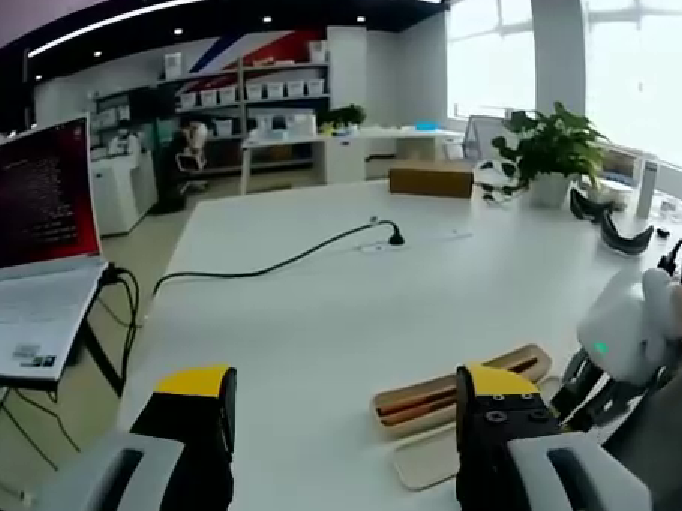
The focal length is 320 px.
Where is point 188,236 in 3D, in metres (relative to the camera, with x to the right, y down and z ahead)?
(-0.441, -0.048, 0.839)

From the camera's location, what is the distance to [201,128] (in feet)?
15.23

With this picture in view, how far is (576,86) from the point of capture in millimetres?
1985

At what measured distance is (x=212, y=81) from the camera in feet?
14.97

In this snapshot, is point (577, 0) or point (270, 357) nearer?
point (270, 357)

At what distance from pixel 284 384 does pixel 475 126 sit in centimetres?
237.7

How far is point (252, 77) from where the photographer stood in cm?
475.5

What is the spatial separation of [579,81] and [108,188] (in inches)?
200.88

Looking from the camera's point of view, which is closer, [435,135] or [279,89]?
[435,135]

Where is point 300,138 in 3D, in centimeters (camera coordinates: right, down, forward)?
(-42.8, -118.7, 308.3)

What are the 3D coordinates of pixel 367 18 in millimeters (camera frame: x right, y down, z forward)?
(427, -4298, 4606)

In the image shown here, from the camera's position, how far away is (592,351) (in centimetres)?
15.5

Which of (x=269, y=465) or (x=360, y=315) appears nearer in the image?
(x=269, y=465)

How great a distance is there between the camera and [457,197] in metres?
0.96

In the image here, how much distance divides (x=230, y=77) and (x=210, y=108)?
0.65 m

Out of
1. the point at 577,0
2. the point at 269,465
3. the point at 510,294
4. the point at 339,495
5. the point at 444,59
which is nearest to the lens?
the point at 339,495

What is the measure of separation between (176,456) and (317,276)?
0.55 metres

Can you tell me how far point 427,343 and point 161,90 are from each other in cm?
580.8

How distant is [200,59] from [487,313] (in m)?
5.89

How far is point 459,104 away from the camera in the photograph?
3938mm

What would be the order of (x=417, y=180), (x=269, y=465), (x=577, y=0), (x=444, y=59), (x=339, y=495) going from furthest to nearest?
(x=444, y=59), (x=577, y=0), (x=417, y=180), (x=269, y=465), (x=339, y=495)

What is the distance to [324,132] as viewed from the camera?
3.23m

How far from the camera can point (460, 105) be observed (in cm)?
391.8
